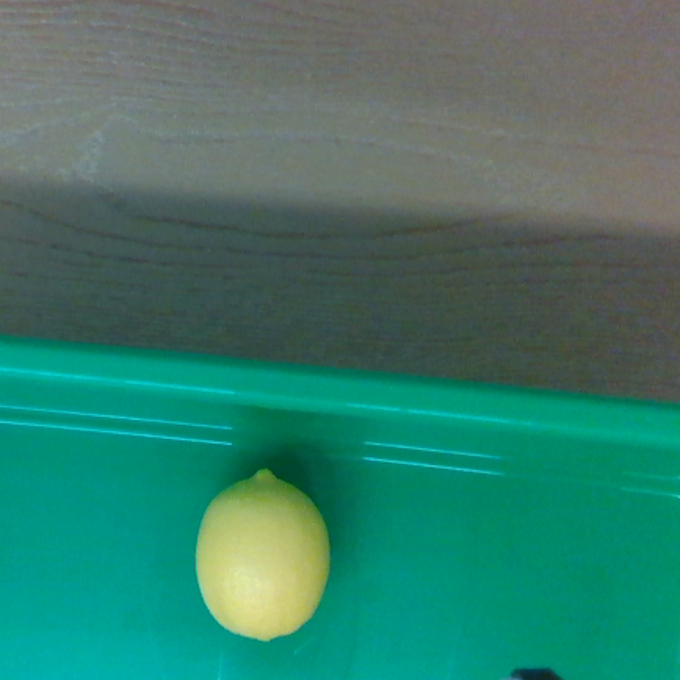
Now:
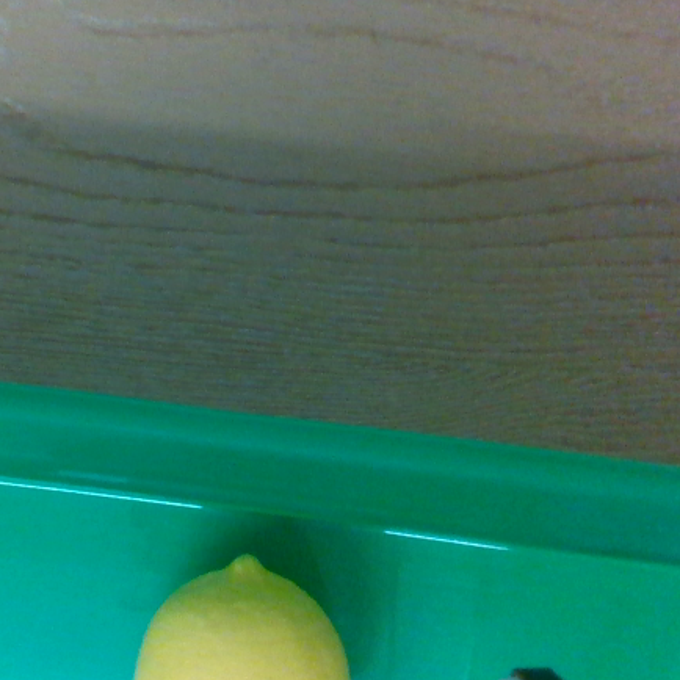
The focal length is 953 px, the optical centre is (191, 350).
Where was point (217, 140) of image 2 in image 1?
[239, 208]
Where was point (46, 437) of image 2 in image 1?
[169, 379]
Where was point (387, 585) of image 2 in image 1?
[353, 491]
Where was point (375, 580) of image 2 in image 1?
[345, 489]
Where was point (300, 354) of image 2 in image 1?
[295, 345]
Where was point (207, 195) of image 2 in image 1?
[233, 243]
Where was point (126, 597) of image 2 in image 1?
[185, 504]
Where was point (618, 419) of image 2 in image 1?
[498, 382]
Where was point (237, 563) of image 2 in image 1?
[258, 473]
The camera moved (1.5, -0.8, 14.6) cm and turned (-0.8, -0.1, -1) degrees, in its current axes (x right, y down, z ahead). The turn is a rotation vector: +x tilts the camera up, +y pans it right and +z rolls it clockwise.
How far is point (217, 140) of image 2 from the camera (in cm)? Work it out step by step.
Same point in image 1: (239, 208)
Lens distortion: small
With the camera's turn undone = (239, 208) rotated by (0.8, 0.1, 1) degrees = (243, 195)
Parallax in y = 195 - 140 = 55 px
Pixels from centre = 195 - 350 = -155 px
Depth = (focal length * move down - pixels from centre * move ahead) / parallax = (953 * (-0.8) - (-155) * 14.6) / 55 = (-762.4 - (-2263)) / 55 = 1500.6 / 55 = 27.3 cm
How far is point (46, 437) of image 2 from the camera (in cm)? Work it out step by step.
Same point in image 1: (169, 379)
Lens distortion: small
With the camera's turn undone = (169, 379) rotated by (0.8, 0.1, 1) degrees = (170, 365)
Parallax in x = 170 - 46 = 124 px
Pixels from centre = 170 - 191 = -21 px
Depth = (focal length * move right - pixels from centre * move ahead) / parallax = (953 * 1.5 - (-21) * 14.6) / 124 = (1429.5 - (-306.6)) / 124 = 1736.1 / 124 = 14.0 cm
